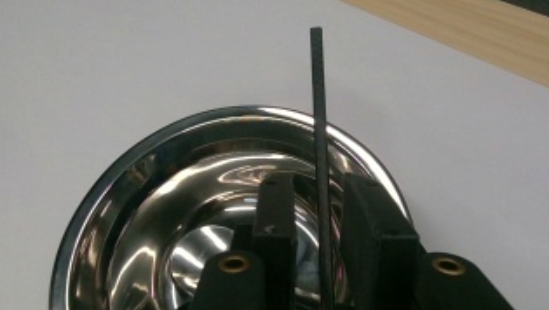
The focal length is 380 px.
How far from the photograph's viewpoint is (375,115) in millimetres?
234

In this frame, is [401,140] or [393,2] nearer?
[401,140]

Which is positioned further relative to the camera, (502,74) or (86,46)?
(86,46)

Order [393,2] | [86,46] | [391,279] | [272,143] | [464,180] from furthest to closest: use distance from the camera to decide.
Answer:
[393,2] → [86,46] → [464,180] → [272,143] → [391,279]

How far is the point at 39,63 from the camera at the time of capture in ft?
0.973

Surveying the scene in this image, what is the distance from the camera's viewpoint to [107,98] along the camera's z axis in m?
0.267

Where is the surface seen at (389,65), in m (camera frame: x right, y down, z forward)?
(0.078, -0.060, 0.257)

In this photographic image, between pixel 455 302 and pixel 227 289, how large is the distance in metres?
0.038

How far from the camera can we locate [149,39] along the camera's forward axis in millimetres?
299

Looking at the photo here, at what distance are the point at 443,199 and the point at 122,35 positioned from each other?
0.860 feet

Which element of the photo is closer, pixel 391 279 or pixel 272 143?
pixel 391 279

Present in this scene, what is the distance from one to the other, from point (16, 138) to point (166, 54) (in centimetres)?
11.7

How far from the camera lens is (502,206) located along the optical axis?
0.192 m

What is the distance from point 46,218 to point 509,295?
247mm

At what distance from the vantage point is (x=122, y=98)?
265mm

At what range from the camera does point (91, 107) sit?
0.865ft

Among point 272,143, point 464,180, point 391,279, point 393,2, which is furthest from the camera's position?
point 393,2

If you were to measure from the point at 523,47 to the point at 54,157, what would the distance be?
340 millimetres

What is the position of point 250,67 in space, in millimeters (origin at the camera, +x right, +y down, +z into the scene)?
(-17, -61, 270)

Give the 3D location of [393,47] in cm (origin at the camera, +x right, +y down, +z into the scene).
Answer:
(8.2, -7.4, 26.6)

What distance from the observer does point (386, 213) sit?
0.083 metres

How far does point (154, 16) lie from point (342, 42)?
0.155 m

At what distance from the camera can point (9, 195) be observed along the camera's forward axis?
0.750ft
